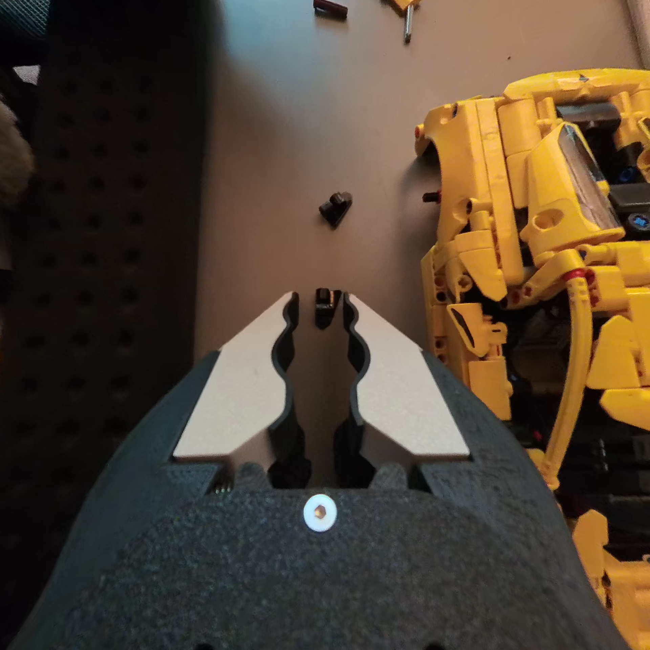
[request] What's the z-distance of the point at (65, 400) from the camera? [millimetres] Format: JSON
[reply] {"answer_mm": 135}
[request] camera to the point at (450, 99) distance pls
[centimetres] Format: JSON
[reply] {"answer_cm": 17.6}
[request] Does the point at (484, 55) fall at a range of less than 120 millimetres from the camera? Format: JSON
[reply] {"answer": false}
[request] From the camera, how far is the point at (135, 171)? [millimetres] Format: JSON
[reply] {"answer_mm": 154}
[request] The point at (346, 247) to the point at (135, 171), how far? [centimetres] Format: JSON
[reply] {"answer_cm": 12.7}
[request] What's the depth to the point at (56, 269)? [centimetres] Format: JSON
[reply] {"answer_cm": 14.5}
